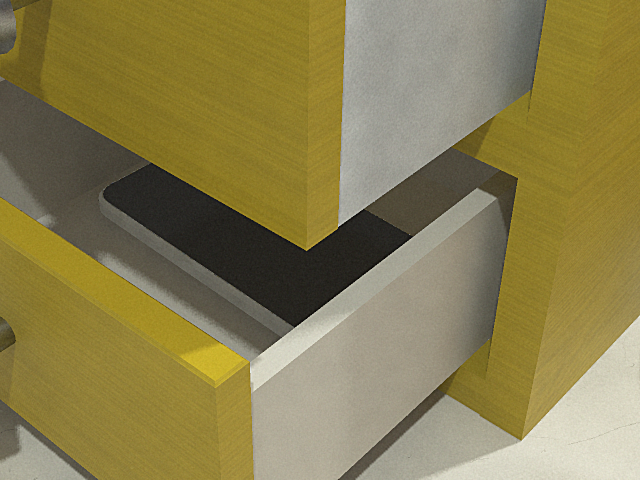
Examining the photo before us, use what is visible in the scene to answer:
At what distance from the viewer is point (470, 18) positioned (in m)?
0.283

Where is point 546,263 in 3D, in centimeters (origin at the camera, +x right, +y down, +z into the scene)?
(7.0, 0.7, 33.3)

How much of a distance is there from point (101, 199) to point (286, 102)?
0.215 m

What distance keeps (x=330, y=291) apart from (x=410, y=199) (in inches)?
3.04

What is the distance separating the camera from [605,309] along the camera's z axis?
0.392 m

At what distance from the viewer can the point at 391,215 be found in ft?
1.471

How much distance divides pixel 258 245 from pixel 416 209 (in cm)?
7.4

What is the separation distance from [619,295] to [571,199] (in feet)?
0.317

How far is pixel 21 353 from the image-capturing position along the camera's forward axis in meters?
0.334

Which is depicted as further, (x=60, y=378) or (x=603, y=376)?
(x=603, y=376)

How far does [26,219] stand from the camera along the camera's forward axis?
30.8 centimetres

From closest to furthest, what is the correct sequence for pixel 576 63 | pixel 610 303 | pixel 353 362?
pixel 576 63 → pixel 353 362 → pixel 610 303

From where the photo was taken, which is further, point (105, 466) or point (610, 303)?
point (610, 303)

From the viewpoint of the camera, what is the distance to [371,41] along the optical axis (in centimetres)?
25.1

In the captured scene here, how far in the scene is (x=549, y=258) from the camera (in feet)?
1.087

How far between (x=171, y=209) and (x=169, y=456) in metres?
0.158

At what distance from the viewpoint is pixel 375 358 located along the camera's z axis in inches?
12.89

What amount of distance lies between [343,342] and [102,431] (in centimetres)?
7.8

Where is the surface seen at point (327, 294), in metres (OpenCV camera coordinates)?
(0.003, 0.020, 0.397)

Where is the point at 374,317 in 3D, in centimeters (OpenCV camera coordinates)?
(1.6, 2.3, 31.5)

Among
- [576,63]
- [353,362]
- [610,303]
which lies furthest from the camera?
[610,303]

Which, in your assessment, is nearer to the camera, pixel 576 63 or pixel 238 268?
pixel 576 63

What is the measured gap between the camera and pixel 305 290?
1.307 feet
